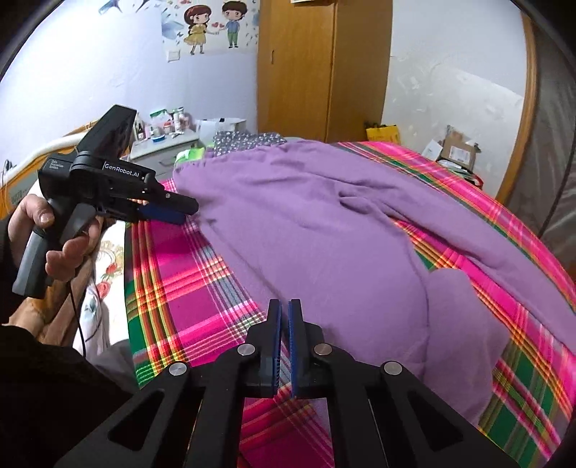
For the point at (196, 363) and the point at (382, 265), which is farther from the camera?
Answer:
the point at (382, 265)
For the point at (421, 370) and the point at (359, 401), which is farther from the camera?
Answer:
the point at (421, 370)
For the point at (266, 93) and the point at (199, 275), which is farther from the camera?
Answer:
the point at (266, 93)
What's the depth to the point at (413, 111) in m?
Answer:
1.093 m
